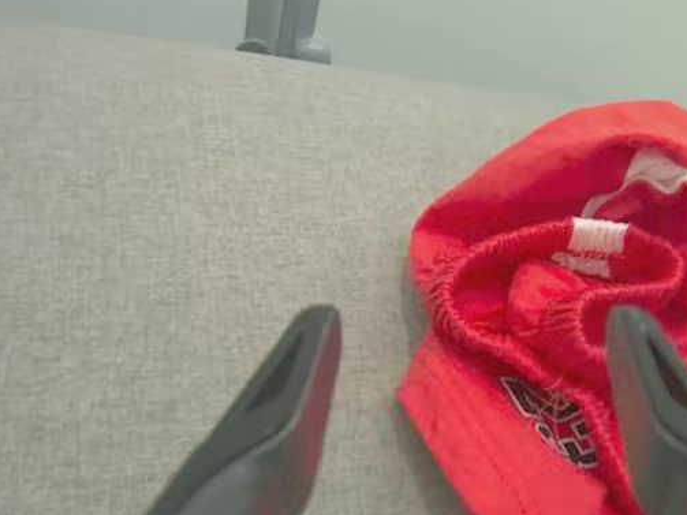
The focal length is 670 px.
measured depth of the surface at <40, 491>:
6.8 inches.
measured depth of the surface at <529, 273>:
8.4 inches.
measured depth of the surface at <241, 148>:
11.8 inches.
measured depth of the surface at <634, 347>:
3.5 inches.
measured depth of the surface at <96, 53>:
13.5 inches.
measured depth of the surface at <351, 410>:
8.1 inches.
